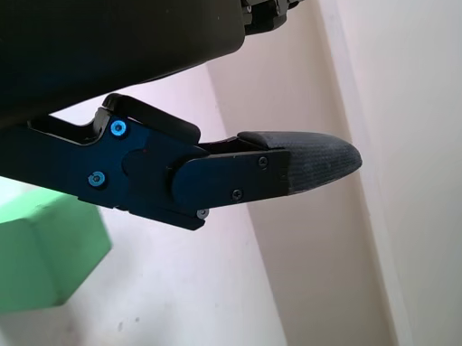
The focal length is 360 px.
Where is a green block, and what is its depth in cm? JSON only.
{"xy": [31, 251], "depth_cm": 14.9}
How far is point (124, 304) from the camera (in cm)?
25.5
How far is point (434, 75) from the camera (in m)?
0.56
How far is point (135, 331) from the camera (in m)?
0.26
